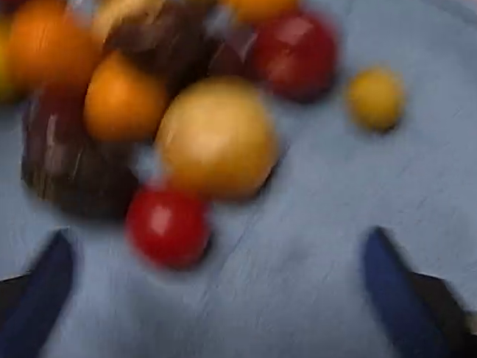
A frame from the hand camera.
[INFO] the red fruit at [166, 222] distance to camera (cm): 14.2
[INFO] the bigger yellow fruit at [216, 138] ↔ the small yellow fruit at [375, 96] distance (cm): 6.7
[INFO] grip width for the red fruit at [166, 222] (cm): 2.8
